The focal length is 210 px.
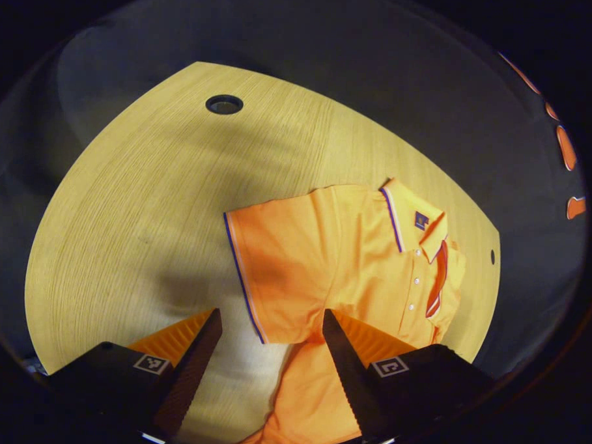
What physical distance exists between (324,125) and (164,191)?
0.256 metres

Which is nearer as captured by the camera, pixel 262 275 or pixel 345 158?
pixel 262 275

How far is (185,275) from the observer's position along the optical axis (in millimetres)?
166

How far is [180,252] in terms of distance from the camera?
17.0 cm

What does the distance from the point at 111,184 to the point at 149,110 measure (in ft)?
0.461

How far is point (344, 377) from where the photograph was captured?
0.084 meters

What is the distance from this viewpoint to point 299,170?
24.5 cm

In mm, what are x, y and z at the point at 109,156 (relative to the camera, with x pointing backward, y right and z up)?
(-161, -217, 92)

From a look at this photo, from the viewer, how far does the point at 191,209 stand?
0.606 ft

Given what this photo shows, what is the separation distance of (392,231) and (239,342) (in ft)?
0.817

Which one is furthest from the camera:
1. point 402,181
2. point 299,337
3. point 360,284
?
point 402,181

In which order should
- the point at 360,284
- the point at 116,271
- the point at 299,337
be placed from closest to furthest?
the point at 116,271 < the point at 299,337 < the point at 360,284

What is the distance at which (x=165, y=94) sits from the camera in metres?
0.215

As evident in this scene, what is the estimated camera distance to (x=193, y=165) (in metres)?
0.198

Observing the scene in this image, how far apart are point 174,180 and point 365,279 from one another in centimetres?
25.2

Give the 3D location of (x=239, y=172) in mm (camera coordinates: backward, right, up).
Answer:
(-216, -60, 62)

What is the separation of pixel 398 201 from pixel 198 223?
10.77 inches

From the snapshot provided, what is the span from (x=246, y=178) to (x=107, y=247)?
171 millimetres

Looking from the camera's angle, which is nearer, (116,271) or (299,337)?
(116,271)

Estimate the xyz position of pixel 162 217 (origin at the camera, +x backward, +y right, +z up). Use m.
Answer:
(-0.171, -0.128, 0.006)

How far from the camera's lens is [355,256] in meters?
0.239

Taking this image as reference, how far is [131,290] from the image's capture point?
5.48 inches

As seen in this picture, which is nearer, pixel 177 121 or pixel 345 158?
pixel 177 121
